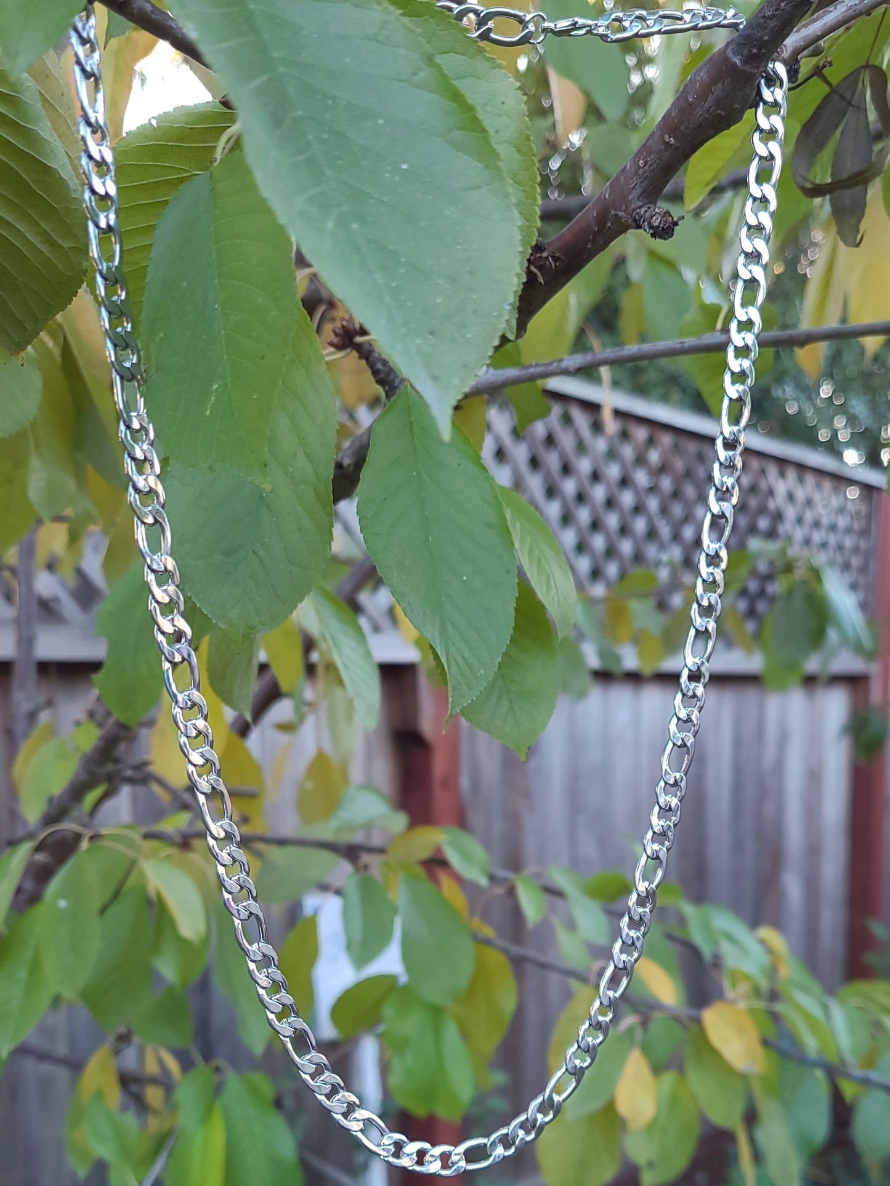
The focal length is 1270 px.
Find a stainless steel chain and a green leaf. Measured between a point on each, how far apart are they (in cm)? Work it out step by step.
Stainless steel chain: at (186, 656), depth: about 27.2 cm
Green leaf: at (263, 506), depth: about 26.0 cm
Gap in the image plane: about 3.6 cm
Depth gap = 27.2 - 26.0 = 1.2 cm
Straight-line distance = sqrt(gap in the image plane^2 + depth gap^2) = sqrt(3.6^2 + 1.2^2) = 3.8 cm
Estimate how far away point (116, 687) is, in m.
0.357
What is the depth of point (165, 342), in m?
0.242
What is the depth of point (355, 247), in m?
0.213
